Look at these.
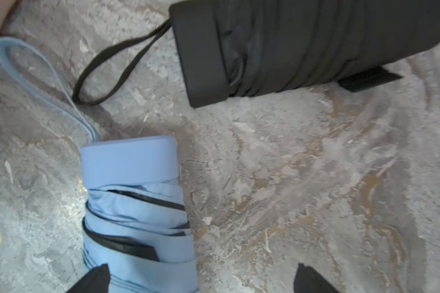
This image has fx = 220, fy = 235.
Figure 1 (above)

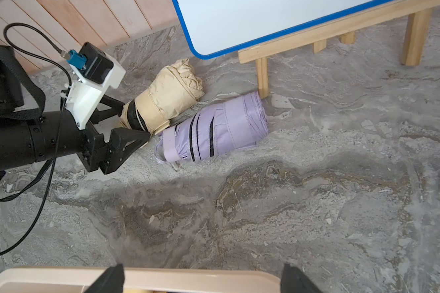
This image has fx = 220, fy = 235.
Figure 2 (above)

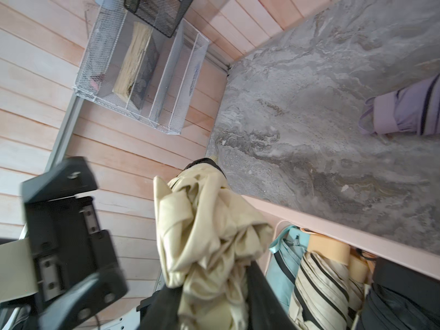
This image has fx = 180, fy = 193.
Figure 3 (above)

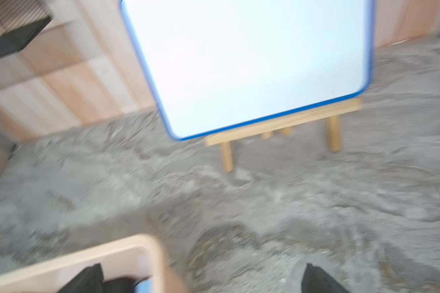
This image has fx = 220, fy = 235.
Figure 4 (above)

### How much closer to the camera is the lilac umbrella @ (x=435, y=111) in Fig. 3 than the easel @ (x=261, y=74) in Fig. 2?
10.1 centimetres.

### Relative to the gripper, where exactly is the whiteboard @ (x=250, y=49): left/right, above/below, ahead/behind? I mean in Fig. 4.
Right by 6.0 centimetres, then up by 7.0 centimetres, then forward by 26.5 centimetres.

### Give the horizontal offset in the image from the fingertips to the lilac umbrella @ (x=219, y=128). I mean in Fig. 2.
Right by 1.8 centimetres.

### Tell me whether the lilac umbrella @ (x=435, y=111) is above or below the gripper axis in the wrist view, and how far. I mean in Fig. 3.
Up by 4.3 centimetres.

